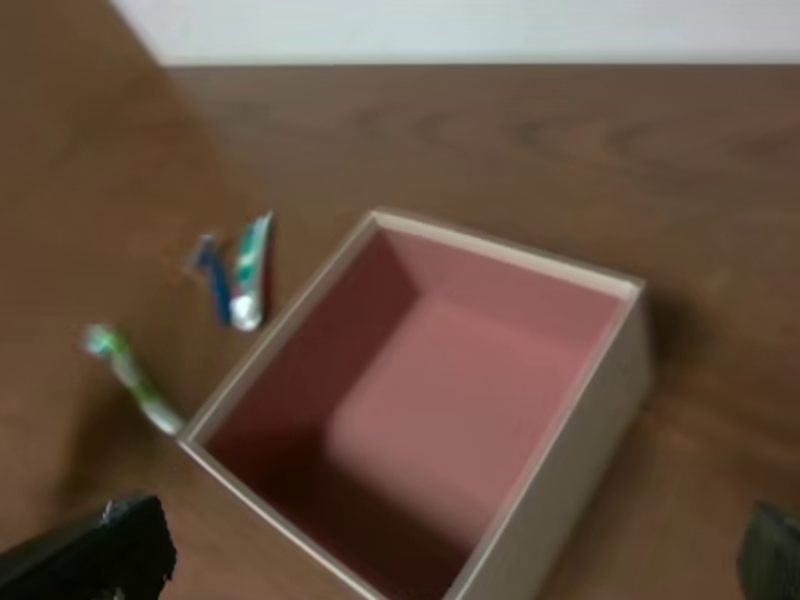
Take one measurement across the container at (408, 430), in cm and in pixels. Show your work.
Physical span ≈ 21.0 cm
Edge pixels: (278, 319), (589, 492)
Span in pixels = sqrt((589 - 278)^2 + (492 - 319)^2) = 356 px
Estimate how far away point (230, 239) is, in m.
0.60
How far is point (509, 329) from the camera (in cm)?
41.3
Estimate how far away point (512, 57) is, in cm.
61.4
